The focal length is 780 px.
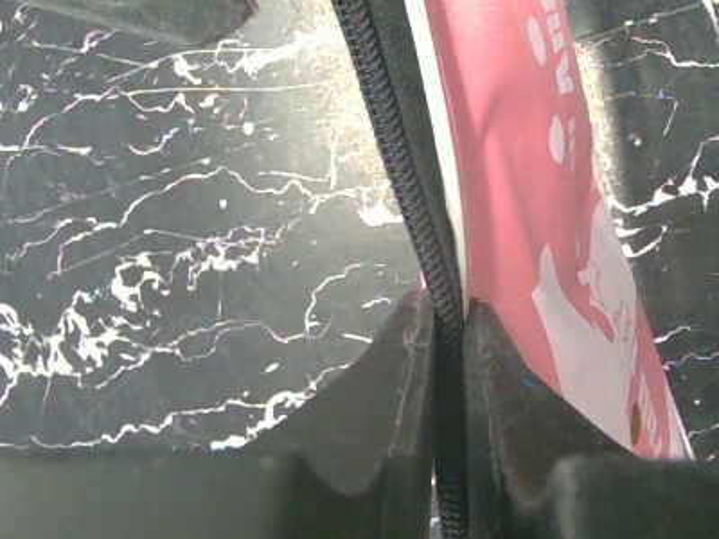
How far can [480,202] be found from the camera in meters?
0.136

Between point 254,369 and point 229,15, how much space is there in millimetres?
374

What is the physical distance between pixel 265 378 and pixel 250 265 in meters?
0.070

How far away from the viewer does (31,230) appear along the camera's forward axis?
551mm

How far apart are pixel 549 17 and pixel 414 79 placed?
0.267 feet

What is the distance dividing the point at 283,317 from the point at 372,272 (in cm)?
6.8

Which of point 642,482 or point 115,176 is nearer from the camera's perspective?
point 642,482

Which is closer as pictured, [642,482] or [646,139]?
[642,482]

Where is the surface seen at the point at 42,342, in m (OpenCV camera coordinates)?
(-0.215, 0.049, 0.570)

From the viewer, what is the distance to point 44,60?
1.680 ft

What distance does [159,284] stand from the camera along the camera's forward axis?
51.0cm

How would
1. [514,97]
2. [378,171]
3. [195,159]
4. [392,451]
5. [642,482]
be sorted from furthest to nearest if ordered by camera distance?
1. [195,159]
2. [378,171]
3. [514,97]
4. [392,451]
5. [642,482]

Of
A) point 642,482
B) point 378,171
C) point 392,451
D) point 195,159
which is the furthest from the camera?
point 195,159

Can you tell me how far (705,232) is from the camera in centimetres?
35.1

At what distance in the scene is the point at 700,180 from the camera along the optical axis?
0.346 m

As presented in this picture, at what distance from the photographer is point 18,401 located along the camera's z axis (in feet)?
1.951

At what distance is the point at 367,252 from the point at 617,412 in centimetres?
25.1

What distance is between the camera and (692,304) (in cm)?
36.1

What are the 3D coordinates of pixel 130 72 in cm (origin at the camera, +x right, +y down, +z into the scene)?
(-13.6, -11.9, 48.3)

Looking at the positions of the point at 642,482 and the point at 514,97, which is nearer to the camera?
the point at 642,482

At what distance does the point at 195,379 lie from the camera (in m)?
0.515

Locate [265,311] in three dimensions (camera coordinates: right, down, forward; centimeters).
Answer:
(-5.4, 2.4, 47.7)
